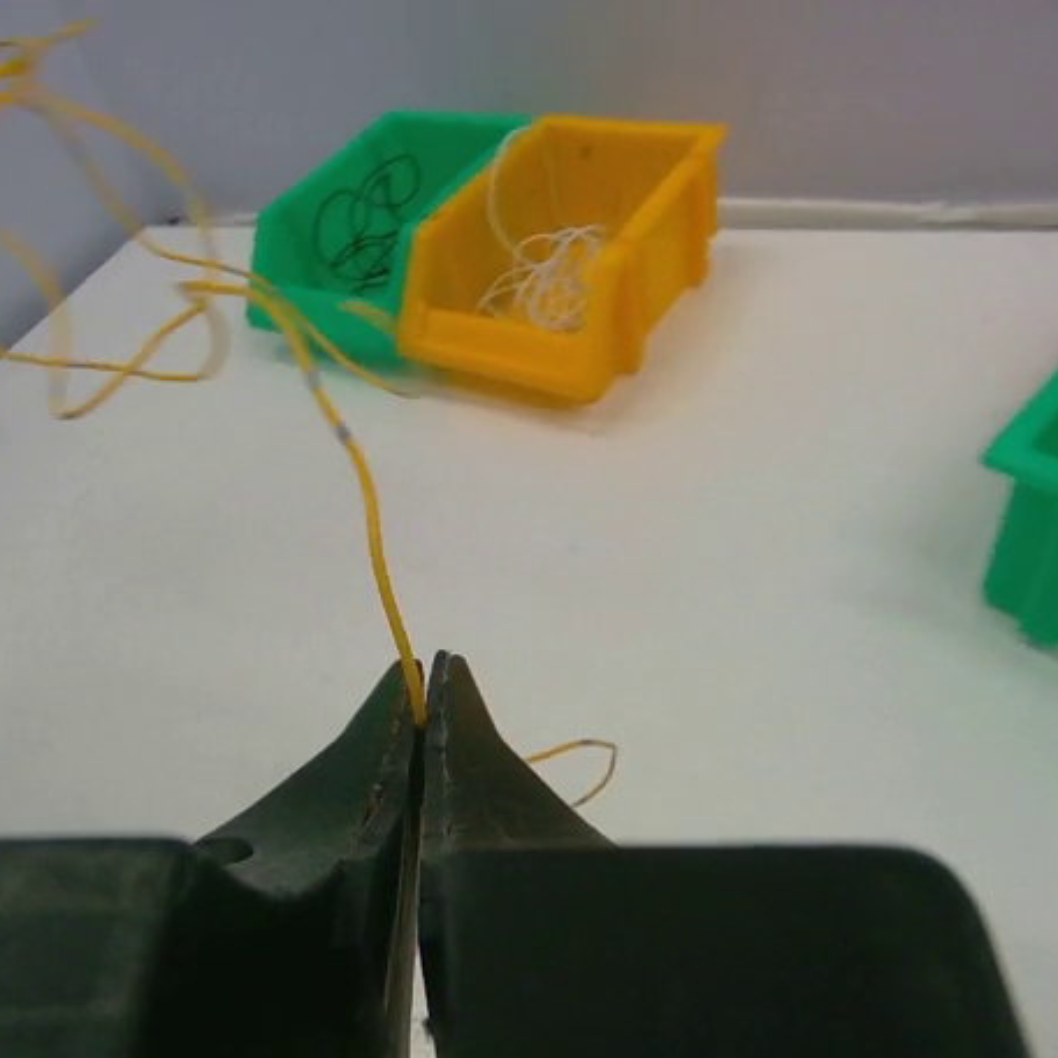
The green plastic bin at pixel 335,233 and the yellow plastic bin at pixel 634,179: distance (centimetres)? Reply in plain English.
Answer:
The distance separating the green plastic bin at pixel 335,233 and the yellow plastic bin at pixel 634,179 is roughly 19.1 centimetres.
Quick check: width of the yellow plastic bin at pixel 634,179 (centimetres)? Reply in plain English.
Answer:
From the image, the width of the yellow plastic bin at pixel 634,179 is estimated at 16.8 centimetres.
